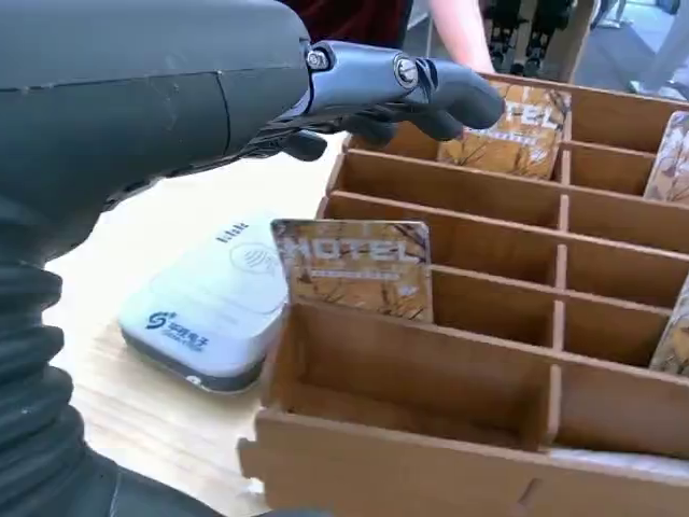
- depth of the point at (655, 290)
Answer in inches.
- Somewhere near 7 inches.
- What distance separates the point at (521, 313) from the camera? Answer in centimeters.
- Approximately 18 centimeters.
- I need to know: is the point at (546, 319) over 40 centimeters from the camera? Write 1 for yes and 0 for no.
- 0
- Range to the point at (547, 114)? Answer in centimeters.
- Estimated at 21 centimeters.
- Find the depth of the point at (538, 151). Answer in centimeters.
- About 21 centimeters from the camera.
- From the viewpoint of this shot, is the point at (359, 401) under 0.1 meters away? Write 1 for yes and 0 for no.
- 0
